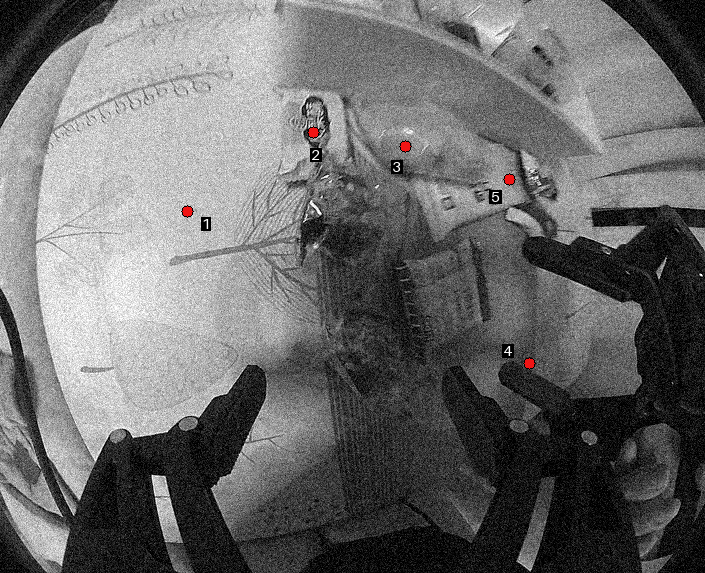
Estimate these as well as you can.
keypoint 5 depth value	19 cm.
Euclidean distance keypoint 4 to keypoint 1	34 cm.
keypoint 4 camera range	25 cm.
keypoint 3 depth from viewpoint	12 cm.
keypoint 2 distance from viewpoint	13 cm.
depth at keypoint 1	13 cm.
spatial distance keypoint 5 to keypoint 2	17 cm.
